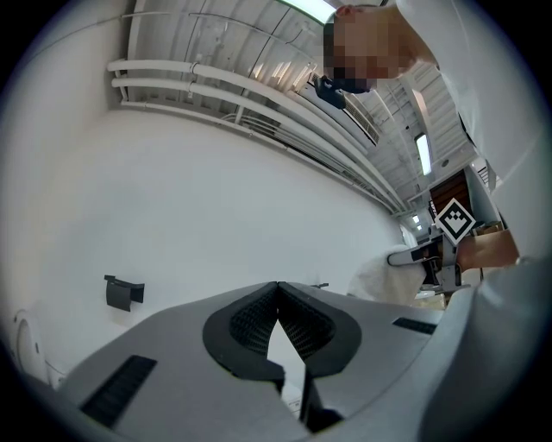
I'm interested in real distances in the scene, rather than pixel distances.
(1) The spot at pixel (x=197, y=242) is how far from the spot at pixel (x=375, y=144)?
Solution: ~252.6 centimeters
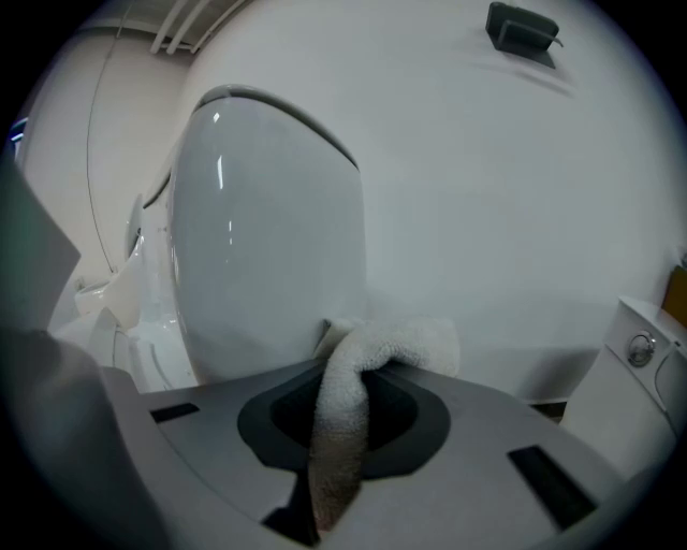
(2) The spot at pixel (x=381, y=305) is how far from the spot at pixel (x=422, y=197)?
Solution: ~26.7 centimeters
